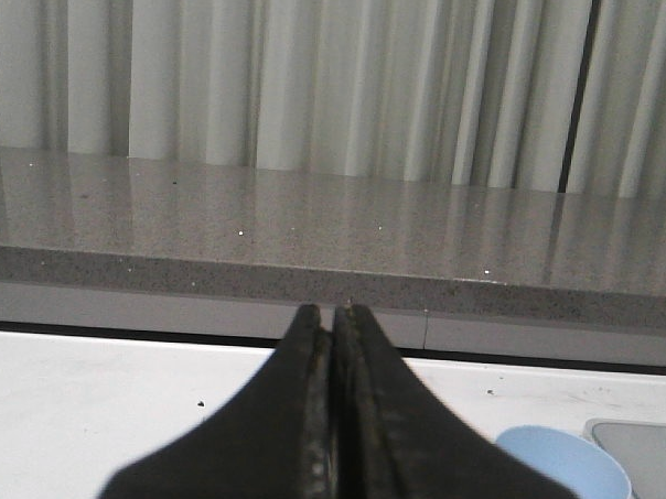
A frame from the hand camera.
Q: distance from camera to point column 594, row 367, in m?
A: 0.614 meters
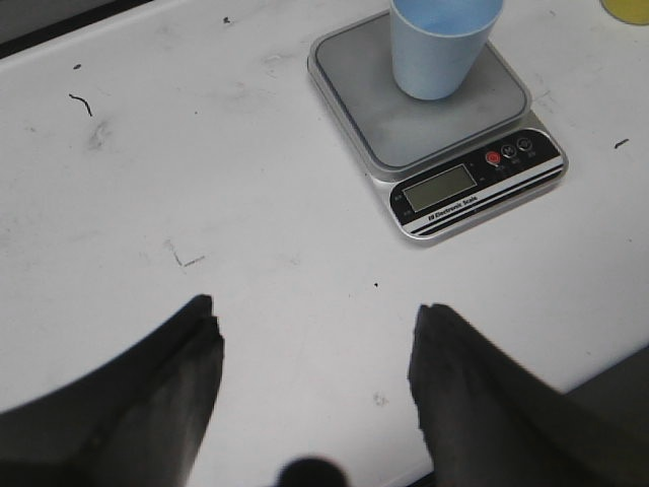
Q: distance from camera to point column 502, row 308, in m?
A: 0.365 meters
